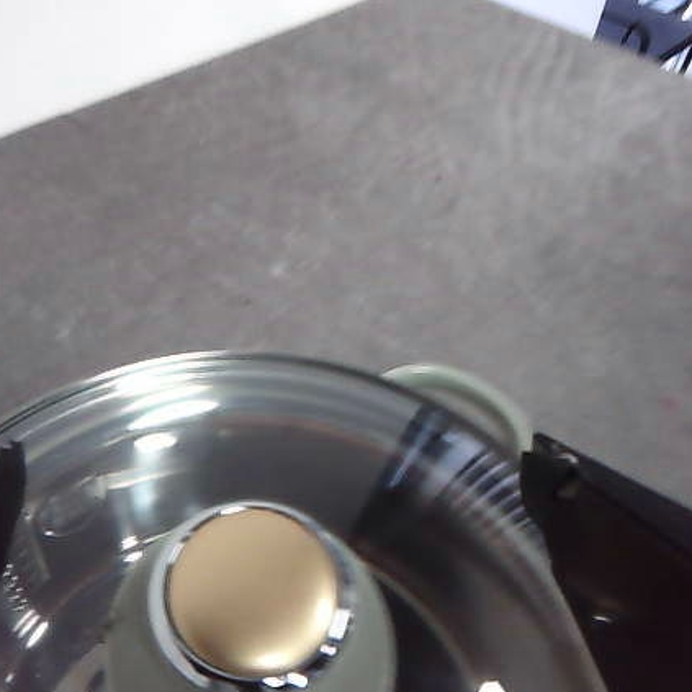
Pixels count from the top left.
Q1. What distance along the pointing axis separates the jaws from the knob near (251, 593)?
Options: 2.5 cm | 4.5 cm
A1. 2.5 cm

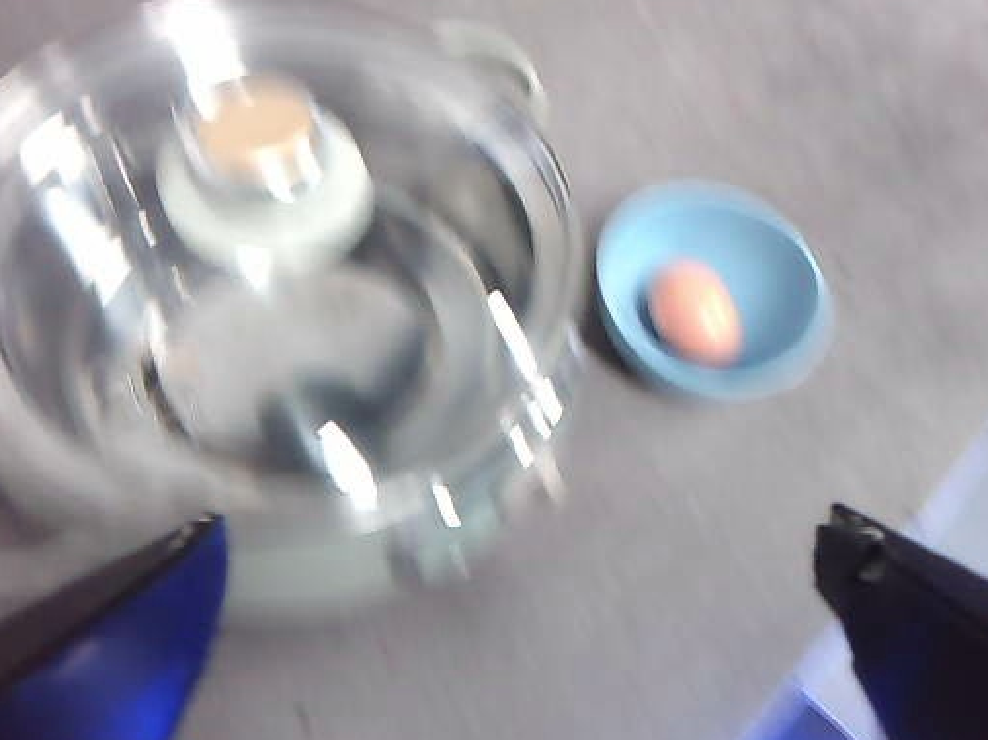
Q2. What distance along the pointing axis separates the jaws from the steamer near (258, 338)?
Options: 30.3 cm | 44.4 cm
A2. 30.3 cm

